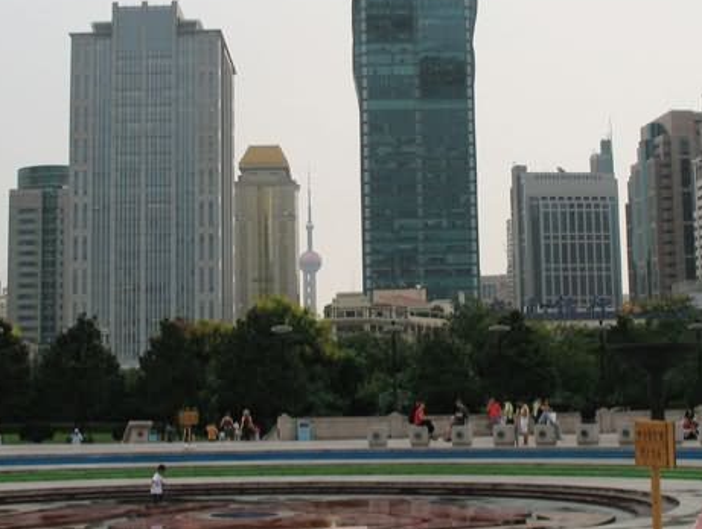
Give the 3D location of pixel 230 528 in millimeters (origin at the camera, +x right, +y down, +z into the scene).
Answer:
(-2468, 5389, 25942)

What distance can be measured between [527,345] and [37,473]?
4085 cm

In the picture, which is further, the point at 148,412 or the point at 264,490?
the point at 148,412

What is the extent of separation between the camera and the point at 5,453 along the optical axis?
159 ft

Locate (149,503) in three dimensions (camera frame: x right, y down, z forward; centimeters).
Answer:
(-503, 597, 3162)

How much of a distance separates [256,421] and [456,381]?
39.6ft

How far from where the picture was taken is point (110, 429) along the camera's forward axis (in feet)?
238

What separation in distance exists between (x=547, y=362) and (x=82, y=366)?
27.6m

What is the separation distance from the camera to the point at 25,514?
29278mm

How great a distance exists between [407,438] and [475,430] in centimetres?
361

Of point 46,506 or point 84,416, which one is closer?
point 46,506

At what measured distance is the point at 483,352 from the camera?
7696 centimetres

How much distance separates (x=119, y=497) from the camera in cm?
3363

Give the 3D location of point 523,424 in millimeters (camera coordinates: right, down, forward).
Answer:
(6380, 5923, 46969)

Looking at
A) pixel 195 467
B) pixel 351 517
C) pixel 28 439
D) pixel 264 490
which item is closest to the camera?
pixel 351 517

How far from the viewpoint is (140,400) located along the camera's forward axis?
7445 centimetres

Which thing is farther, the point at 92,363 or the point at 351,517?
the point at 92,363

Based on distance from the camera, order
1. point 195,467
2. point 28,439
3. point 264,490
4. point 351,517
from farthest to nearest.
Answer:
point 28,439 → point 195,467 → point 264,490 → point 351,517

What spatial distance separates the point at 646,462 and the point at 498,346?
58.5 metres

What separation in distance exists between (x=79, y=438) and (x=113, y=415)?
21.8 metres

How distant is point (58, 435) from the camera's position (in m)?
68.3

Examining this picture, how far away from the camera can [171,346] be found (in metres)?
73.5

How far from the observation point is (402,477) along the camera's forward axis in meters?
35.6
